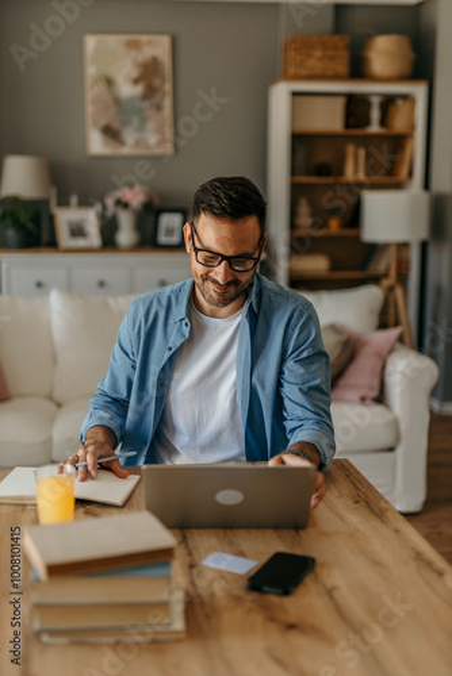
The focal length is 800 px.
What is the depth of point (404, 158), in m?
5.102
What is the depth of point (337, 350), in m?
3.439
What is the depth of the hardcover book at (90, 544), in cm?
99.4
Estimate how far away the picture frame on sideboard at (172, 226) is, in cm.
516.8
